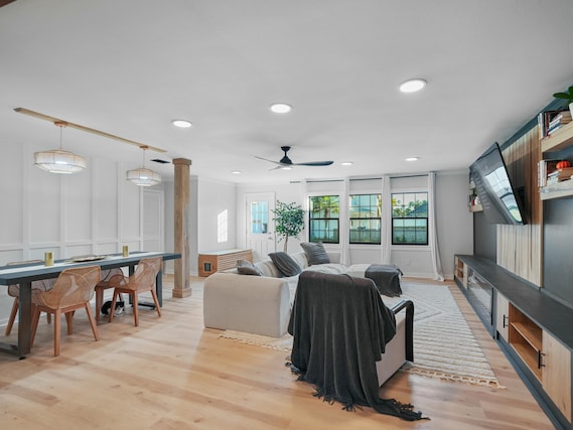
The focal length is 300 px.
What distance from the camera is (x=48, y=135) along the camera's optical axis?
3965 millimetres

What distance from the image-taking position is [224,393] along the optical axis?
2318 millimetres

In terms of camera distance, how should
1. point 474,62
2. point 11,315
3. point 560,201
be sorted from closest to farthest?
point 474,62 → point 560,201 → point 11,315

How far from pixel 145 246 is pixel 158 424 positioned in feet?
18.2

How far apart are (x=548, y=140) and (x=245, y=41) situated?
2568mm

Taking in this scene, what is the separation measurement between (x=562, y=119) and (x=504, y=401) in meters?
2.17

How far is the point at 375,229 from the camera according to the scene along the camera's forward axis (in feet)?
23.3

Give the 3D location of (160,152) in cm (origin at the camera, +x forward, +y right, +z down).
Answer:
(478, -199, -99)

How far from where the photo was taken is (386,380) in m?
2.37

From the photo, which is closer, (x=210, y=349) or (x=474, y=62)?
(x=474, y=62)

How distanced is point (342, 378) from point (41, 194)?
493 centimetres

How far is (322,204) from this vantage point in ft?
25.1

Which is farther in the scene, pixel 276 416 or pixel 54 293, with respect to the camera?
pixel 54 293

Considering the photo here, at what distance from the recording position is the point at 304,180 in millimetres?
7651

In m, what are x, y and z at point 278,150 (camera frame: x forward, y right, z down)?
(4.48, -0.12, -0.97)

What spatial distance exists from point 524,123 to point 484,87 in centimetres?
136

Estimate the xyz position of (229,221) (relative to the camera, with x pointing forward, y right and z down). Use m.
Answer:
(8.42, -1.61, 0.17)

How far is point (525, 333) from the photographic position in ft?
7.87

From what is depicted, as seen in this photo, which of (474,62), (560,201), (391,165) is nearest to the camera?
(474,62)

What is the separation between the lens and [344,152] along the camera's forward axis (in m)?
4.67

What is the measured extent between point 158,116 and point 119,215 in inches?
130

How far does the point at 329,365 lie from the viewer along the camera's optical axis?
90.1 inches

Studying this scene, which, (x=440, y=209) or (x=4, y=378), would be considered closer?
(x=4, y=378)
